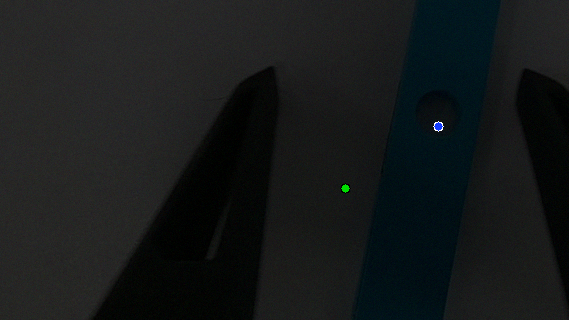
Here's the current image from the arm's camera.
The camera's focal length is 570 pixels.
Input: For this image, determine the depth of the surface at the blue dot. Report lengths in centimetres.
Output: 11.7 cm.
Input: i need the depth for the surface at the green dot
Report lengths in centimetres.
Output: 12.0 cm.
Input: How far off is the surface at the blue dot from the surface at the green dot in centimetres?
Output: 2.4 cm.
